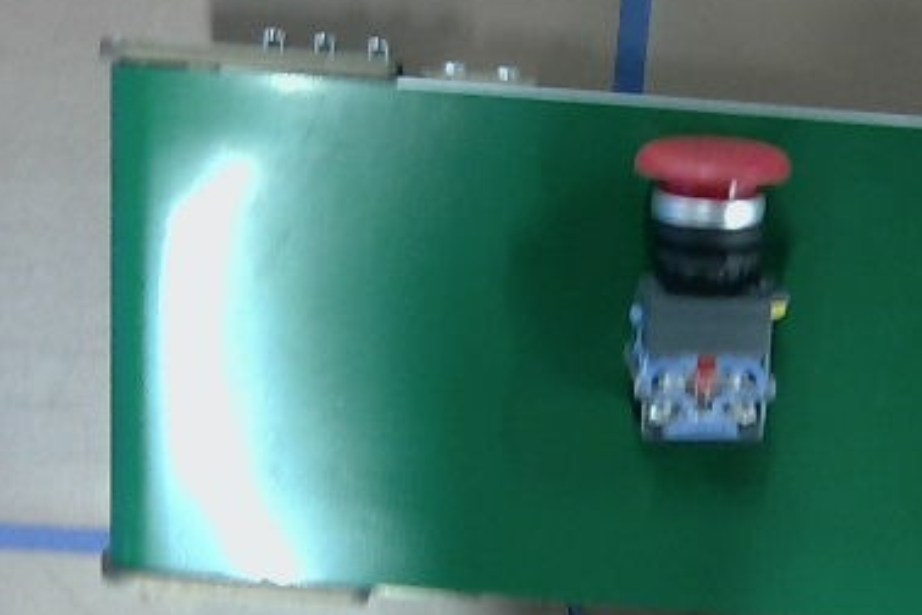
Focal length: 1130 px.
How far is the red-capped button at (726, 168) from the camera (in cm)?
29.7
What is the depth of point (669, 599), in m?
0.337
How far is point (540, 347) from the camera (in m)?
0.325
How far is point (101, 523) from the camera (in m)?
0.409
